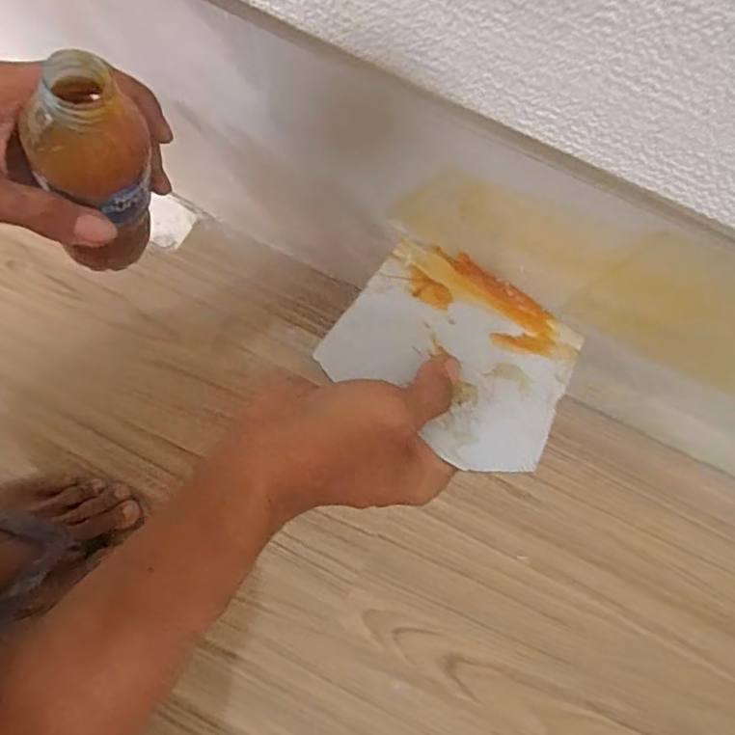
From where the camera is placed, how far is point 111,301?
0.504 metres

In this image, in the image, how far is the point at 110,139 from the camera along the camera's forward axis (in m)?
0.266

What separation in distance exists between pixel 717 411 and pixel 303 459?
0.297 meters

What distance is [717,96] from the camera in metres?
0.164

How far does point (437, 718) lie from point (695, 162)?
16.60 inches

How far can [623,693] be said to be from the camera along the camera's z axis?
0.449 m

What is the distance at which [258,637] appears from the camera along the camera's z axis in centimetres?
45.4

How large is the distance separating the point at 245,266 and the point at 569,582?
37.5 cm

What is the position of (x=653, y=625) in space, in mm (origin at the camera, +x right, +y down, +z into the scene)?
(225, 203, 461)

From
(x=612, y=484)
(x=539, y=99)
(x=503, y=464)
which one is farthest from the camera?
(x=612, y=484)

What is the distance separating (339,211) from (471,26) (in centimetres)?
21.5

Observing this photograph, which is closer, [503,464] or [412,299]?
[503,464]

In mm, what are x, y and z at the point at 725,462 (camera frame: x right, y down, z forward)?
(281, 74, 458)

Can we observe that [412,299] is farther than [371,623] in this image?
No

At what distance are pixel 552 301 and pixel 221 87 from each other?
0.227 meters

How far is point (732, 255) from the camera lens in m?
0.241

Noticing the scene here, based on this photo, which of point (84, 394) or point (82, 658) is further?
point (84, 394)

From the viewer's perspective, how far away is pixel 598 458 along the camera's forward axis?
1.575 ft

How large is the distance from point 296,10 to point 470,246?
0.539 ft

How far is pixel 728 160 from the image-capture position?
183 mm

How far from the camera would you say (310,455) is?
9.64 inches

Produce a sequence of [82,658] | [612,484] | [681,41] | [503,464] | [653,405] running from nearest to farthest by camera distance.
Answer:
[681,41], [82,658], [503,464], [653,405], [612,484]

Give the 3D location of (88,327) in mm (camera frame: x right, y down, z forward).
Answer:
(-240, -34, 503)
